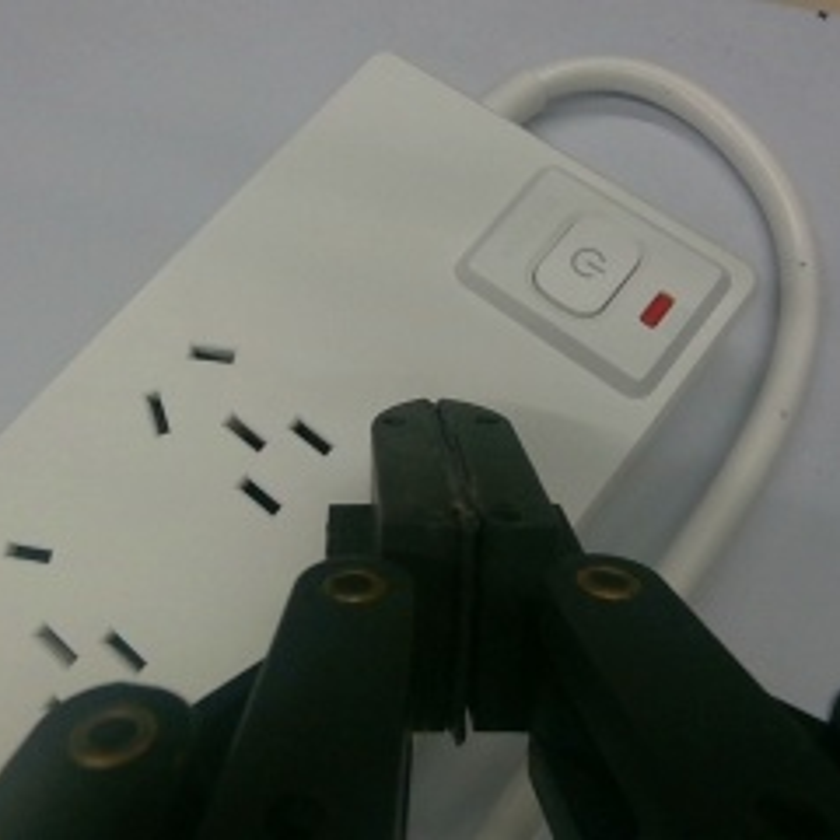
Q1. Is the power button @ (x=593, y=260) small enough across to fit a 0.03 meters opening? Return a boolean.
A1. True

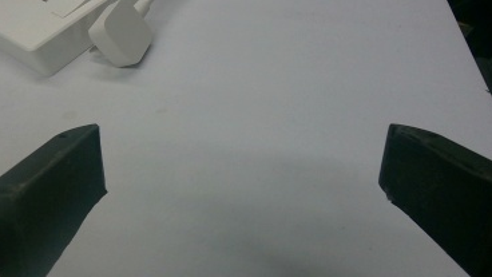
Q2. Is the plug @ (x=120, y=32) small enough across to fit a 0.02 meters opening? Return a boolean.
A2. False

